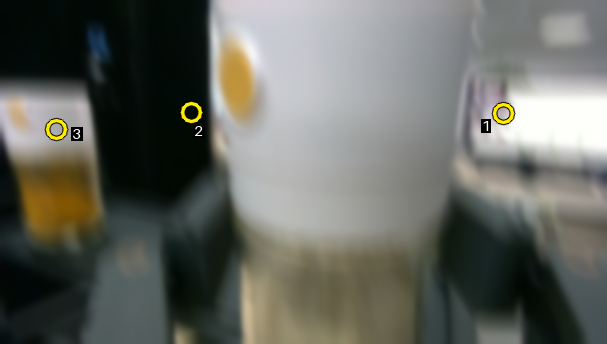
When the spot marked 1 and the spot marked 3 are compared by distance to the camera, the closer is the spot marked 3.
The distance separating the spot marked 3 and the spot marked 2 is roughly 121.4 cm.
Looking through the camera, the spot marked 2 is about 137.3 cm away.
